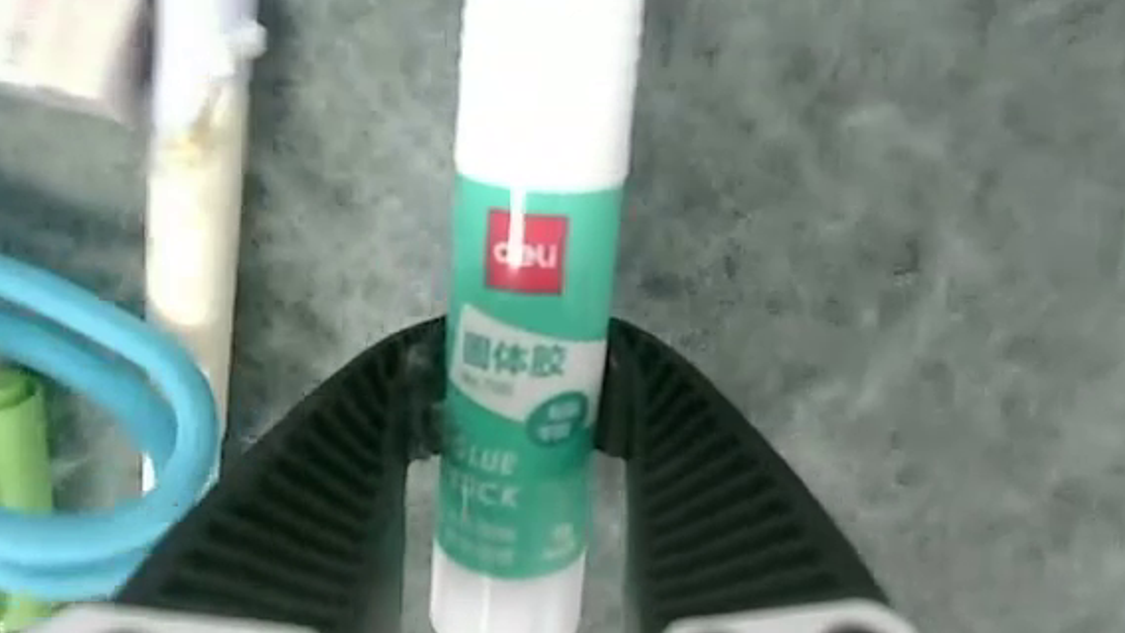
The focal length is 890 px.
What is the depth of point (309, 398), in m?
0.109
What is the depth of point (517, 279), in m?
0.111
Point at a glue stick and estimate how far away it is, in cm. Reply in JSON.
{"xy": [526, 325], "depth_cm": 11.3}
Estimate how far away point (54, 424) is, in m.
0.147
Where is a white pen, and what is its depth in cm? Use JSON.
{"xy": [202, 28], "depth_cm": 12.8}
